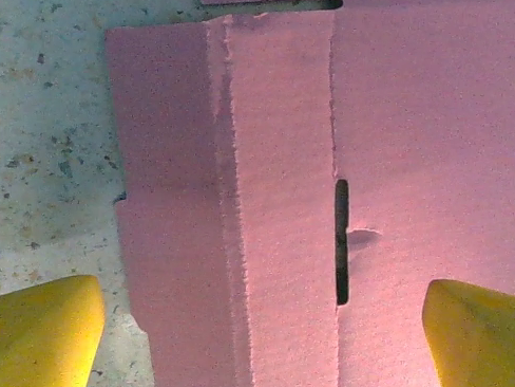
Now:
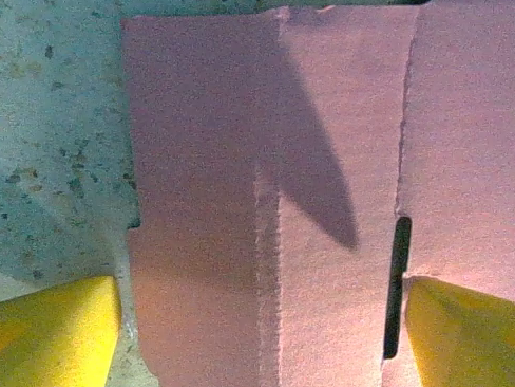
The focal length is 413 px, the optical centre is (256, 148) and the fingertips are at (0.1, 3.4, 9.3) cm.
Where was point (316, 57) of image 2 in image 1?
[256, 52]
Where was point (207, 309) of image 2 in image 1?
[184, 267]
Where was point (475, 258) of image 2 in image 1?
[405, 213]
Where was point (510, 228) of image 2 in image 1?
[432, 187]
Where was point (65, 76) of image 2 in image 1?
[55, 77]
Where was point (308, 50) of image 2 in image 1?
[250, 46]
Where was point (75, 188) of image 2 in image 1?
[65, 170]
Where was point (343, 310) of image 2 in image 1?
[298, 260]
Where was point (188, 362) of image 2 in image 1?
[171, 315]
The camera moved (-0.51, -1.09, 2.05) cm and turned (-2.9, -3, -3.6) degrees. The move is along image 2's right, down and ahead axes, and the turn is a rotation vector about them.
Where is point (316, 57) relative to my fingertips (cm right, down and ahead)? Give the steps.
Same point in image 1: (256, 52)
Lens distortion: small
Corrected for the turn = (256, 52) rotated by (2.9, 3, 3.6) degrees = (285, 30)
Disparity in x = 285 - 316 = -31 px
Pixels from centre = 285 - 256 = 29 px
Depth = (focal length * move right - pixels from centre * move ahead) / disparity = (413 * (-0.51) - 29 * 2.05) / (-31) = (-210.63 - 59.45) / (-31) = -270.08 / (-31) = 8.7 cm
Right of the camera = (x - centre x) * depth / focal length = (316 - 256) * 8.7 / 413 = 1.3 cm
Down from the camera = (y - centre y) * depth / focal length = (57 - 148) * 8.7 / 413 = -1.9 cm
From the fingertips = (right, down, depth) - fingertips = (1.3, -1.9, 8.7) - (0.1, 3.4, 9.3) = (1.2, -5.3, -0.6) cm
Would the fingertips close on that exact spot? no
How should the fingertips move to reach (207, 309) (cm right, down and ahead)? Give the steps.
Same point in image 1: (184, 267)
Lens distortion: small
Corrected for the turn = (184, 267) rotated by (2.9, 3, 3.6) degrees = (200, 240)
Disparity in y = 240 - 309 = -69 px
Pixels from centre = 240 - 148 = 92 px
Depth = (focal length * move down - pixels from centre * move ahead) / disparity = (413 * (-1.09) - 92 * 2.05) / (-69) = (-450.17 - 188.6) / (-69) = -638.77 / (-69) = 9.3 cm
Right of the camera = (x - centre x) * depth / focal length = (207 - 256) * 9.3 / 413 = -1.1 cm
Down from the camera = (y - centre y) * depth / focal length = (309 - 148) * 9.3 / 413 = 3.6 cm
From the fingertips = (right, down, depth) - fingertips = (-1.1, 3.6, 9.3) - (0.1, 3.4, 9.3) = (-1.2, 0.2, 0.0) cm
Would the fingertips close on that exact spot? yes
